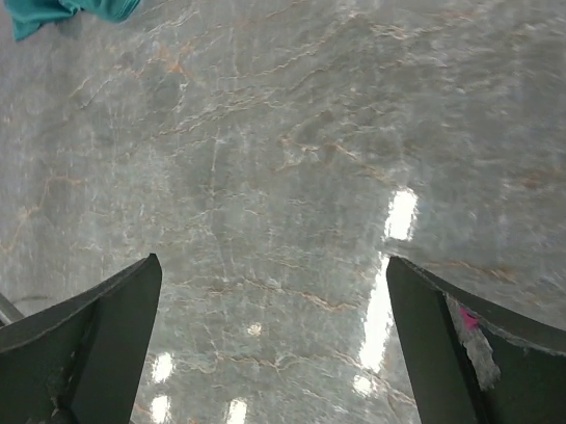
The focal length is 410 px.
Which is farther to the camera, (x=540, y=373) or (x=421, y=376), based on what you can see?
(x=421, y=376)

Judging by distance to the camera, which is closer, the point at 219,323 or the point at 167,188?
the point at 219,323

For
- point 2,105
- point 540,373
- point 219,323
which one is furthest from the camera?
point 2,105

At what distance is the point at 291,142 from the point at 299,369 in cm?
13.6

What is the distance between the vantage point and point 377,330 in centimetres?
21.2

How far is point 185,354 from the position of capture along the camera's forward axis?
0.30 metres

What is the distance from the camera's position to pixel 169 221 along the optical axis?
317 millimetres

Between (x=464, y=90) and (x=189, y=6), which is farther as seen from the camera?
(x=189, y=6)

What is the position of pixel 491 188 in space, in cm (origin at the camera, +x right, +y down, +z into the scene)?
(9.3, -1.0, 18.0)

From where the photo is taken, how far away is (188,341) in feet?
0.99

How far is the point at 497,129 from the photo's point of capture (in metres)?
0.18

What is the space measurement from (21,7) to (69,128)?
5.56 inches

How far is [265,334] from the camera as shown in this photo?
25.7 cm

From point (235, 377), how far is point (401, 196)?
16.5cm

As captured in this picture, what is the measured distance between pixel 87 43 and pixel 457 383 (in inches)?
17.28

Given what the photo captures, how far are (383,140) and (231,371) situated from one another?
0.18 metres

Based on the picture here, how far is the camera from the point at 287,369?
0.807 feet

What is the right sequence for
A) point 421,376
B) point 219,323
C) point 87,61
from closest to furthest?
1. point 421,376
2. point 219,323
3. point 87,61

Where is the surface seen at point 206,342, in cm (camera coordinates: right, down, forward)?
(-5.5, 9.3, 29.0)

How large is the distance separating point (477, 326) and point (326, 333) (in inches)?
5.98

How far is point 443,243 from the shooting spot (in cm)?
19.2

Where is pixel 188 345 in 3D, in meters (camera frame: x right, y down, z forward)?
(-0.070, 0.099, 0.301)

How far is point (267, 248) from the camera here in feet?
0.84
